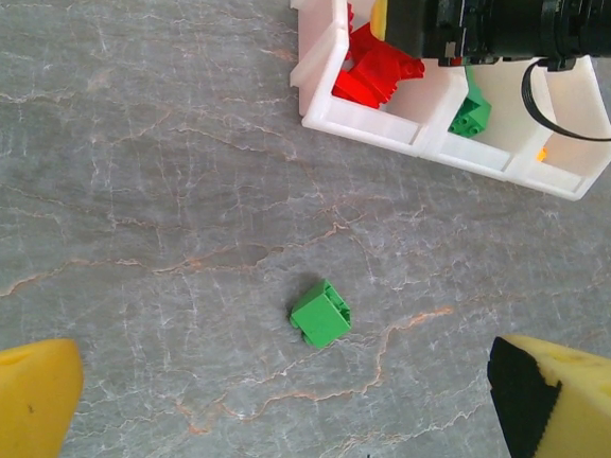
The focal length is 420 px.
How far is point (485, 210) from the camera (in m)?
0.44
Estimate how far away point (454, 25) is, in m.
0.26
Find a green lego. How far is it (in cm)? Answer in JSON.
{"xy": [320, 314], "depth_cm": 28.6}
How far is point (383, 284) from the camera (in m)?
0.35
